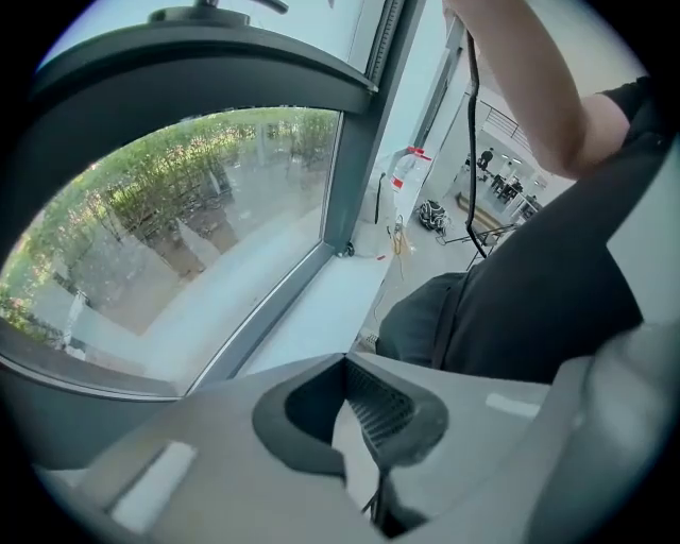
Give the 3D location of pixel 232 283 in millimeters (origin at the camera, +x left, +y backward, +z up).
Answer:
(348, -433, -31)

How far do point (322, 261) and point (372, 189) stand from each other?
15.51 inches

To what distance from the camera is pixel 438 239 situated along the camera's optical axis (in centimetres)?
185.1

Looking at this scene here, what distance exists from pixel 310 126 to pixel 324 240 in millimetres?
522

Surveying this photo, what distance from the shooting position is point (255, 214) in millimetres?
387

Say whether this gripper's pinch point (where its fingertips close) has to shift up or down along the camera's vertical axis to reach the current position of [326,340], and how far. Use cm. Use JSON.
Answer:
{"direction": "down", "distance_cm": 20.5}

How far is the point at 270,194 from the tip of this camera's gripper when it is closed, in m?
0.45

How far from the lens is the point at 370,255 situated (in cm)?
86.0

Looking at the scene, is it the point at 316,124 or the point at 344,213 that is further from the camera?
the point at 344,213

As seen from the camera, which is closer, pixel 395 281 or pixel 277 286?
pixel 277 286

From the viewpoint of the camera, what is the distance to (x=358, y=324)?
65.0 cm

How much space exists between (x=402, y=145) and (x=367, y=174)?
3.737 feet

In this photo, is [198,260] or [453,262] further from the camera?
[453,262]

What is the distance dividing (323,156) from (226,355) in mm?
743

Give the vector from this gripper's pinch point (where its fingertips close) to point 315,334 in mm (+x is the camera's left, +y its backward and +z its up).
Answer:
(125, -477, -181)

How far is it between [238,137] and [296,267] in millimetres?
534

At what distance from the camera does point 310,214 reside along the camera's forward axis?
627 millimetres

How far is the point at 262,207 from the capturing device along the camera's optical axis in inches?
15.64

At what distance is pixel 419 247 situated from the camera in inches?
65.87

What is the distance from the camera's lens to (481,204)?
277.0cm

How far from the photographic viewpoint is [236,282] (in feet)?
1.47

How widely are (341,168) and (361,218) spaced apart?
272mm

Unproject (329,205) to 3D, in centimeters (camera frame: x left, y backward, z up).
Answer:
(6.7, -64.7, 28.5)

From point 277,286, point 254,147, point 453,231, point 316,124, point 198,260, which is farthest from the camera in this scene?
point 453,231

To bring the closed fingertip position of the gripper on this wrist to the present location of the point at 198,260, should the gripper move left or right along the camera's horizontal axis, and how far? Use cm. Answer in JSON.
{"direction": "left", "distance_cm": 34.9}

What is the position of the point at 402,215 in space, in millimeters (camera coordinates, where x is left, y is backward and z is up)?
(-445, -1190, 457)

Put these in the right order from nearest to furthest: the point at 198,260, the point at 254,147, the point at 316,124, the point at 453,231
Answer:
the point at 254,147 → the point at 198,260 → the point at 316,124 → the point at 453,231
